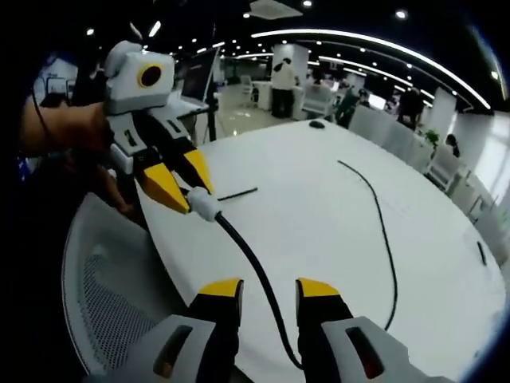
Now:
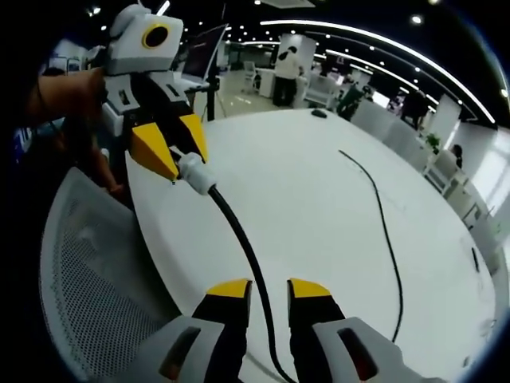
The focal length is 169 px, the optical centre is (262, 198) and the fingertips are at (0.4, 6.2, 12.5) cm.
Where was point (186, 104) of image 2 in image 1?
[188, 139]
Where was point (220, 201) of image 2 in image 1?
[226, 225]
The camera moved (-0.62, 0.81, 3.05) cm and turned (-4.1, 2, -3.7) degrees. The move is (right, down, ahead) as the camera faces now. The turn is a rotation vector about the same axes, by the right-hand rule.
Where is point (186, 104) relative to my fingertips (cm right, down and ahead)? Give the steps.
Match in image 1: (188, 139)
Lens distortion: too large to triangulate
Depth: about 13.1 cm
Right of the camera: about -7.2 cm
Down from the camera: about -9.0 cm
Offset = (right, down, depth) - fingertips = (-7.2, -9.0, 13.1) - (0.4, 6.2, 12.5) = (-7.6, -15.2, 0.6) cm
Would closing now pinch that exact spot? no
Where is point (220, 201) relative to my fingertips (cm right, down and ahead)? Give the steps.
Match in image 1: (226, 225)
Lens distortion: small
Corrected for the turn = (226, 225) rotated by (4.1, -2, 3.7) degrees = (219, 210)
Shift in y = 210 - 201 = 9 px, too small to triangulate
Depth: about 10.7 cm
Right of the camera = (x - centre x) * depth / focal length = (220 - 262) * 10.7 / 169 = -2.7 cm
Down from the camera = (y - centre y) * depth / focal length = (201 - 198) * 10.7 / 169 = 0.2 cm
Offset = (right, down, depth) - fingertips = (-2.7, 0.2, 10.7) - (0.4, 6.2, 12.5) = (-3.1, -6.0, -1.8) cm
Would closing now pinch that exact spot? no
